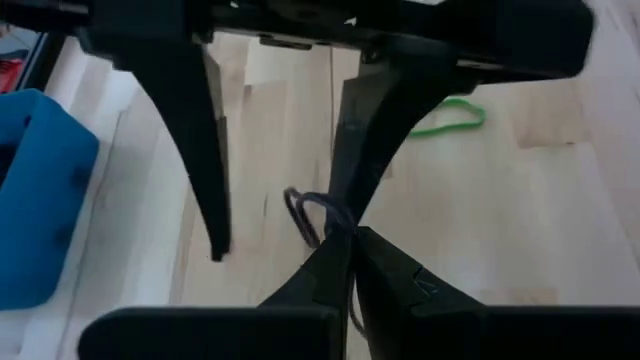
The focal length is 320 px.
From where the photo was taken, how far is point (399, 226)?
22.3cm

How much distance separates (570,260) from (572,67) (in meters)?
0.142

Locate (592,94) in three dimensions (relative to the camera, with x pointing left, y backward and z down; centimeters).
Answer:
(-18.9, -22.4, -6.2)

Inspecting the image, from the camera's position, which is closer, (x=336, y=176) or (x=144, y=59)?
(x=144, y=59)

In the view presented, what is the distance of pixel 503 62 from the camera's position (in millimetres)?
95

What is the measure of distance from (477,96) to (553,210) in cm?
9.8

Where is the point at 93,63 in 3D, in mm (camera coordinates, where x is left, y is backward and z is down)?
(277, -388, -145)

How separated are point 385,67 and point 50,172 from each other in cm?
30.7

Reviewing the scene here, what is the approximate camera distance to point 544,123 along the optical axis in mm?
225

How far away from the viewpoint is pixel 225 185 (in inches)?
4.22

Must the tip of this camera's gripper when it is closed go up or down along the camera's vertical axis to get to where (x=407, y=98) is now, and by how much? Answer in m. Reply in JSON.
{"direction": "up", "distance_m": 0.045}

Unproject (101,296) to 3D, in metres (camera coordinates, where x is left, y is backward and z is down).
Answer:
(0.180, -0.261, 0.092)

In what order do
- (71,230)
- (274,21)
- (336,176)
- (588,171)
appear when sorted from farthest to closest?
(71,230) > (588,171) > (336,176) > (274,21)

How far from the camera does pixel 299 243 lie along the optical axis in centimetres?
23.7

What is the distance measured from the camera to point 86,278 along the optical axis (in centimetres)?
27.1

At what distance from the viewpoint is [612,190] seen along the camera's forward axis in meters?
0.199

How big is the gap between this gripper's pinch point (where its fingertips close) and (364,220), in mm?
124

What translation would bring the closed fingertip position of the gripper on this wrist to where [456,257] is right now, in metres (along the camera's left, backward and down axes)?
(-0.075, -0.097, 0.028)

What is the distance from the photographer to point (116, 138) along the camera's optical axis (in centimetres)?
32.7

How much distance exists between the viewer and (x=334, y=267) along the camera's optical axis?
2.92 inches

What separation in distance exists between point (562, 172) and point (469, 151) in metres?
0.058

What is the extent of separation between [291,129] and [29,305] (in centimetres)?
25.6

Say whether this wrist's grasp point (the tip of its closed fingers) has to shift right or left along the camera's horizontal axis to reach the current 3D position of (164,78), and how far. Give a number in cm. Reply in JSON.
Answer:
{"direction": "left", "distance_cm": 5.2}

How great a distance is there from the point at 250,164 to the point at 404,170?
0.126m

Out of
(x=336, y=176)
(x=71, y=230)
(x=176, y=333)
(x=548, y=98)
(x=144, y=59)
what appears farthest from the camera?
(x=71, y=230)

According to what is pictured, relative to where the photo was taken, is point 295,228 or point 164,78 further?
point 295,228
